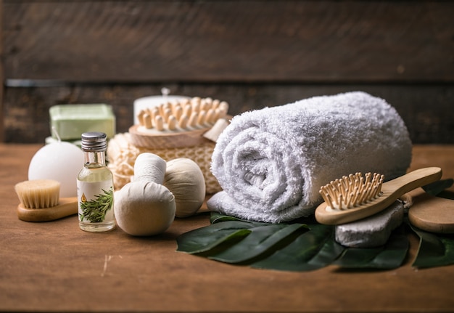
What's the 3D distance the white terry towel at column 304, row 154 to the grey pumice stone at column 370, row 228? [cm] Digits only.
11.4
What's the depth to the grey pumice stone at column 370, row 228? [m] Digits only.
0.968
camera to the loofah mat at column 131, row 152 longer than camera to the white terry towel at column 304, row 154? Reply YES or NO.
YES.
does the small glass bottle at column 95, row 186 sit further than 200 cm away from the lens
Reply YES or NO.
NO.
